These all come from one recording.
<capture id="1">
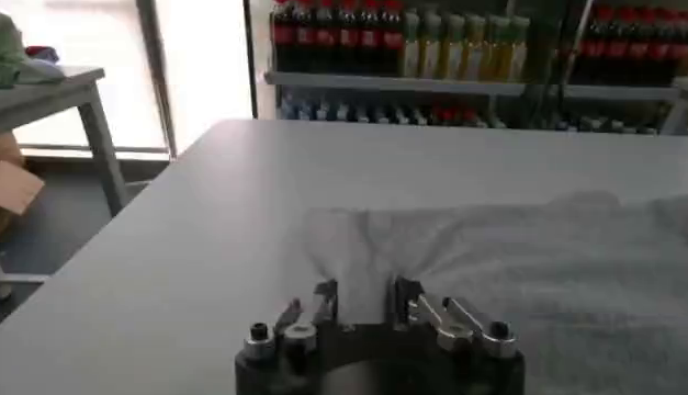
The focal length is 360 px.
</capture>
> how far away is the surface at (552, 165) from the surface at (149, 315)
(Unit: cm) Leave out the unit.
44.7
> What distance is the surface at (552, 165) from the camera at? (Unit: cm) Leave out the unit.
43.9
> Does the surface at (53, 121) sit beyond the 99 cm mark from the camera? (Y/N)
Y.
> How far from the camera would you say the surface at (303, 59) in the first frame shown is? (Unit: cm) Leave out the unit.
123.1
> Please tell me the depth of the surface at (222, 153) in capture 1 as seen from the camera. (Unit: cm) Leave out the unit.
42.5
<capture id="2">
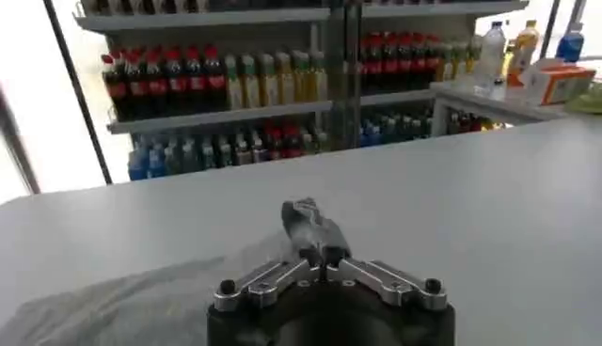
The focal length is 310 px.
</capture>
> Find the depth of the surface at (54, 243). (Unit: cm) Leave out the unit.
37.8
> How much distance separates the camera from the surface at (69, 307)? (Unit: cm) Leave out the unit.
28.0
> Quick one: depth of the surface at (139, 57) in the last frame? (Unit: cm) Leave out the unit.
117.6
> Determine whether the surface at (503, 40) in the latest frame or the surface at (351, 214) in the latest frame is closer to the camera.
surface at (351, 214) in the latest frame
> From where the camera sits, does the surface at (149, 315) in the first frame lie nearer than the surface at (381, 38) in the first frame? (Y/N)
Y.
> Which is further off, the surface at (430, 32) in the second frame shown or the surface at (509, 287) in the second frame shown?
surface at (430, 32) in the second frame shown
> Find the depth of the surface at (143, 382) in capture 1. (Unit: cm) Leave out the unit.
17.1
